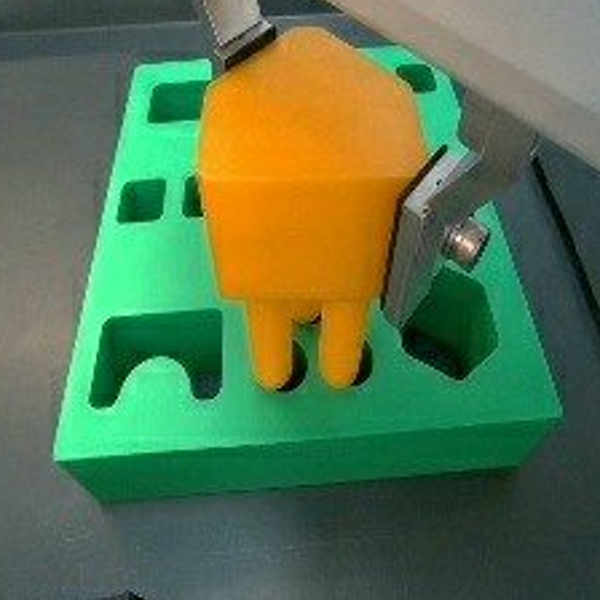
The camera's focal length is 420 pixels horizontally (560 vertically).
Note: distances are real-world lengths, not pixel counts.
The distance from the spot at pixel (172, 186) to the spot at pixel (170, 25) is 24.9 cm.
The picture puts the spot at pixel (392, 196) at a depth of 11.6 cm.
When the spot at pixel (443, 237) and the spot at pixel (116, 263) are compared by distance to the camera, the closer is the spot at pixel (443, 237).
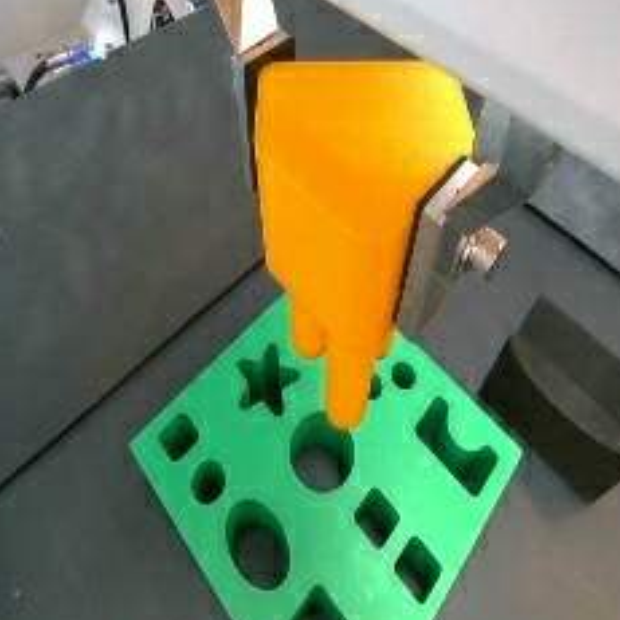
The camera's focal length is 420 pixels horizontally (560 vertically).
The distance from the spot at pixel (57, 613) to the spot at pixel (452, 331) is 41.3 cm.
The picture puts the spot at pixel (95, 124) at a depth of 37.7 cm.
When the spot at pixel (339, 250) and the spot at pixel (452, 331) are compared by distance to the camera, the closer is the spot at pixel (339, 250).
